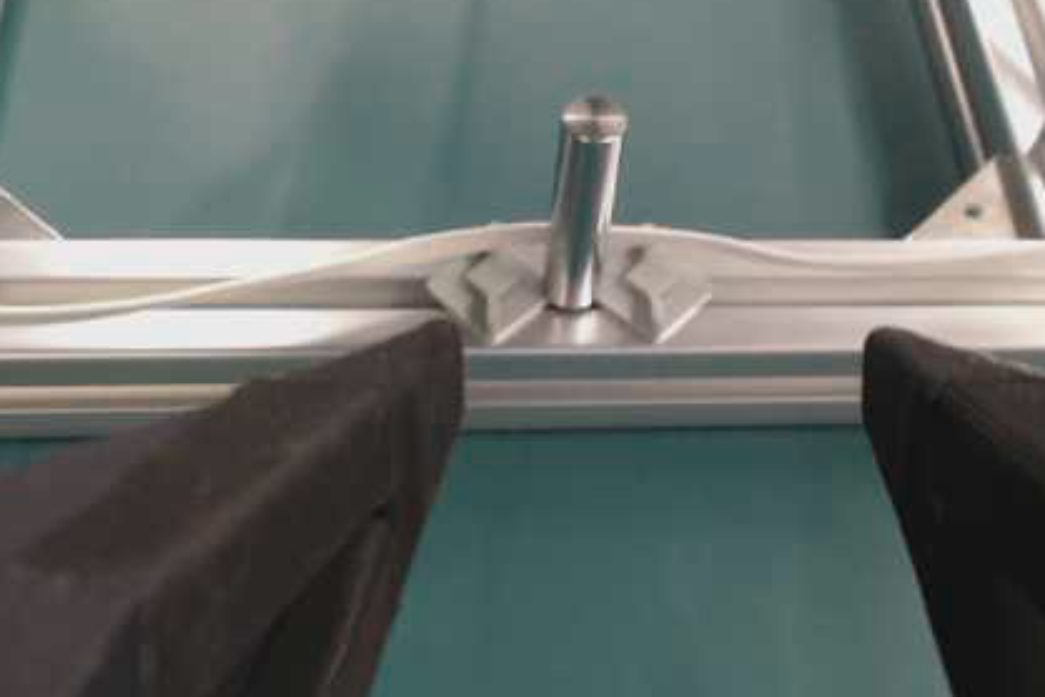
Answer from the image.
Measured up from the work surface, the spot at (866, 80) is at 0 in.
